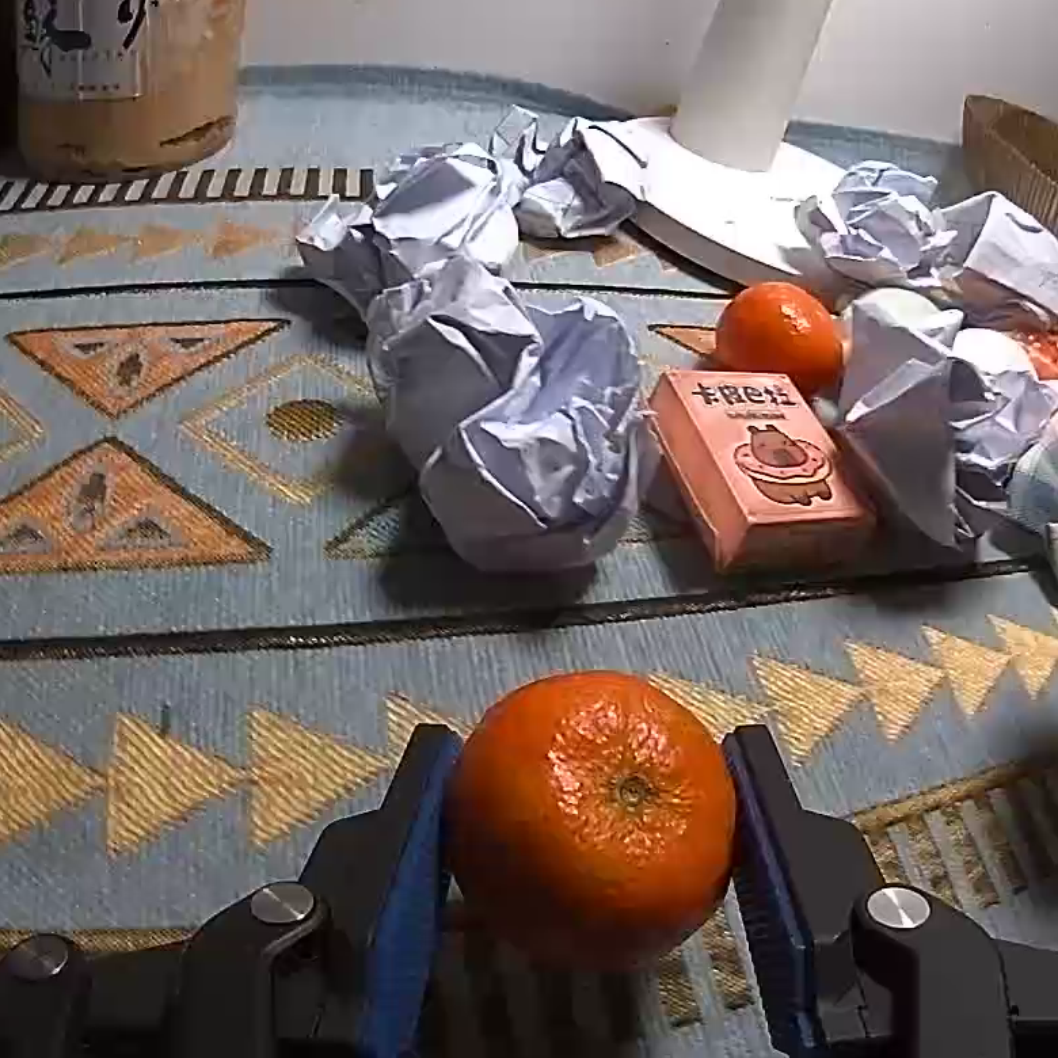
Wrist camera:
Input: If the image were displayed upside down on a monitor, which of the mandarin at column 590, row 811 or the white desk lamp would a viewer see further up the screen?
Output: the mandarin
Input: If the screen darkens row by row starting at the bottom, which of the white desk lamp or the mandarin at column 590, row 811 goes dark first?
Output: the mandarin
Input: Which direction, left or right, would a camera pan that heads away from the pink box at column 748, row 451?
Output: left
